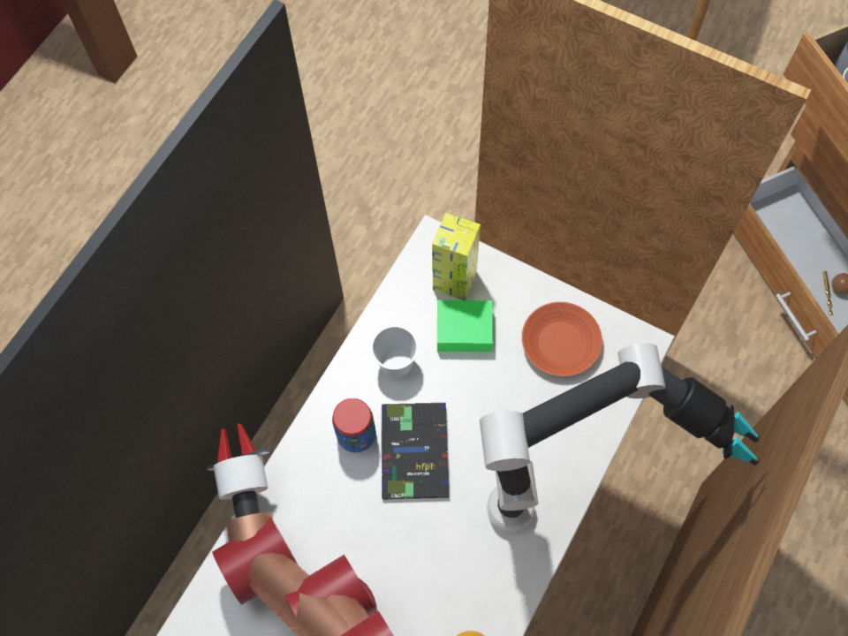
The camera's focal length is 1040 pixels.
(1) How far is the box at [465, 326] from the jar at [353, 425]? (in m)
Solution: Approx. 0.29 m.
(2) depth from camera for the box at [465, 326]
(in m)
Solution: Approx. 1.91 m.
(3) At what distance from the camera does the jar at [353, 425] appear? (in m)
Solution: Approx. 1.77 m.
